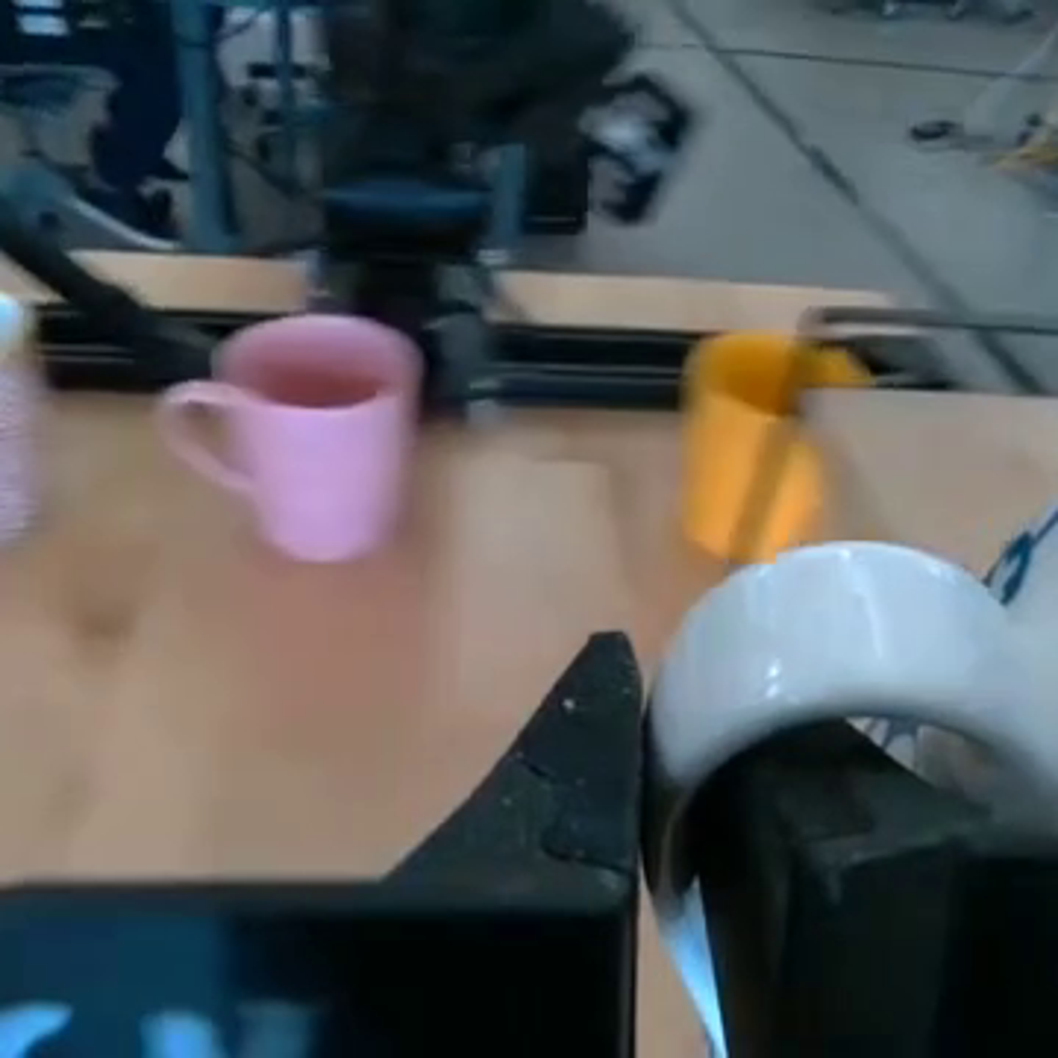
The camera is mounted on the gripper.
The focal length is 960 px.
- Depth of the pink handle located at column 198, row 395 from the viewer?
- I'd estimate 448 mm.
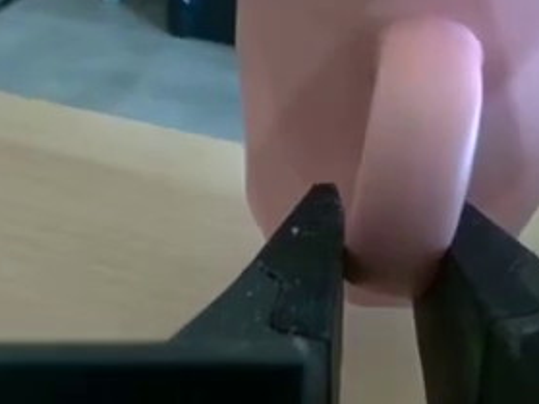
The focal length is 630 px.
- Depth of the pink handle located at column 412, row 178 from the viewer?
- I'd estimate 82 mm.
